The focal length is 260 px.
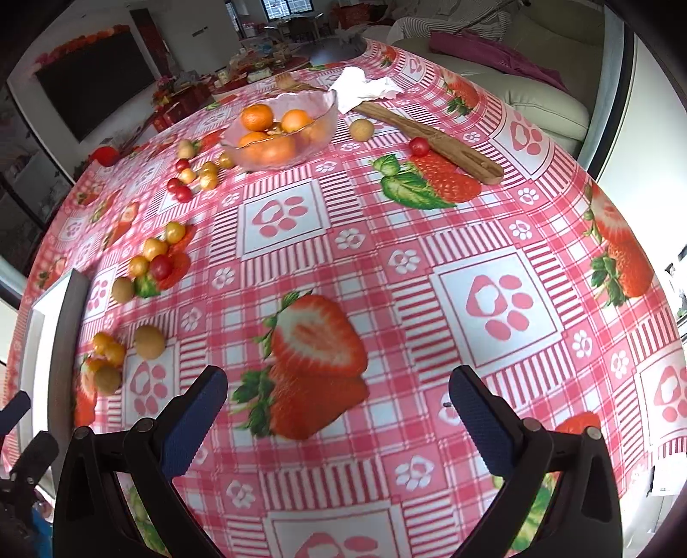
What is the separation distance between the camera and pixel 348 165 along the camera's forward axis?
221 mm

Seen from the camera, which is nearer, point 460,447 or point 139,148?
point 460,447

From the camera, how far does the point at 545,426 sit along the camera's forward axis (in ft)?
0.319

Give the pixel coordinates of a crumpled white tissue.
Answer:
(365, 88)

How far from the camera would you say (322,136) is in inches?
8.20

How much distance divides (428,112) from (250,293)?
288 mm

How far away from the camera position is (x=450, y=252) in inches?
6.33

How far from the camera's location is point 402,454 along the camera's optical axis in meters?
0.111

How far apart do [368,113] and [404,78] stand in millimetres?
150

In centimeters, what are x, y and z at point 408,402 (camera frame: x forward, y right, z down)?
(12.4, 3.7, 5.6)

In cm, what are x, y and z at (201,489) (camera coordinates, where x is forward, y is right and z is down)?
(11.5, -8.4, 12.2)

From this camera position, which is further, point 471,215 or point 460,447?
point 471,215

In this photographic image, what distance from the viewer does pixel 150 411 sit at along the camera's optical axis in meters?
0.145

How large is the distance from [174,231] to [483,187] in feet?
0.905

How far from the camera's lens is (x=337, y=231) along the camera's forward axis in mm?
185

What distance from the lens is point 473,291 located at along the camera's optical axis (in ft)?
0.476

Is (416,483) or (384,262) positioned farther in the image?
(384,262)

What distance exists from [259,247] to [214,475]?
165 mm

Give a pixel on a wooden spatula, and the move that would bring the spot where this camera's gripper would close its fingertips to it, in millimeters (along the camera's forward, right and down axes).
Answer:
(434, 140), offset (78, 92, -182)
